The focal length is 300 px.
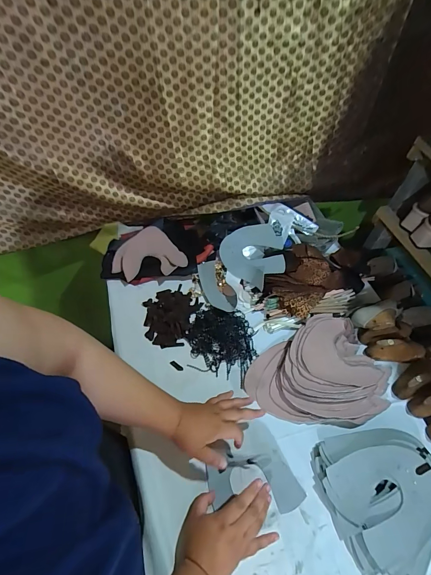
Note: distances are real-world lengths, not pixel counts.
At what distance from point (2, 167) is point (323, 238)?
0.83 metres

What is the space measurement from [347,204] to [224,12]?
30.22 inches

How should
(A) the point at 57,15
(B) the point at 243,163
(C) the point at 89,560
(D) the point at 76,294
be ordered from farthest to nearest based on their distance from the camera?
(D) the point at 76,294 → (B) the point at 243,163 → (A) the point at 57,15 → (C) the point at 89,560

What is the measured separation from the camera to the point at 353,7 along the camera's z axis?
23.62 inches

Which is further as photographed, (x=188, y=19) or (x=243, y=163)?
(x=243, y=163)

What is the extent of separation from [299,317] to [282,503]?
1.241ft

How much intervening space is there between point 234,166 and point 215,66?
242mm

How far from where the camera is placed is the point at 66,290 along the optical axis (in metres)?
1.01

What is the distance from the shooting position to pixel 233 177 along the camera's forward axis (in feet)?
2.83

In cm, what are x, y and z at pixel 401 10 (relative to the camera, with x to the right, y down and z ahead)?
(38.2, -56.9, 62.2)

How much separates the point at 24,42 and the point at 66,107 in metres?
0.12

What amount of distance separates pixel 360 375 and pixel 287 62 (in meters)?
0.71

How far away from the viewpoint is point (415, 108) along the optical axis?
2.613 ft

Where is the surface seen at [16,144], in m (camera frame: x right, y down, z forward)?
(-0.446, -0.319, 0.678)

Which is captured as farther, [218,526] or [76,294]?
[76,294]

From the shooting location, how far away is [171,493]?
524mm

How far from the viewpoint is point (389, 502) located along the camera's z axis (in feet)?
1.67

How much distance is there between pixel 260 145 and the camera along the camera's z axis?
0.84 metres

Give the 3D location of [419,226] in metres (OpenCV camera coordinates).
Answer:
(0.523, -0.156, 0.775)

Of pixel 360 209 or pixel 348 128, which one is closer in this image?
pixel 348 128

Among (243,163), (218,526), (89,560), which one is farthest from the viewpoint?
(243,163)

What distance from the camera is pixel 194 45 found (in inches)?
24.87

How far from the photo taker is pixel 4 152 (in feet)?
2.23
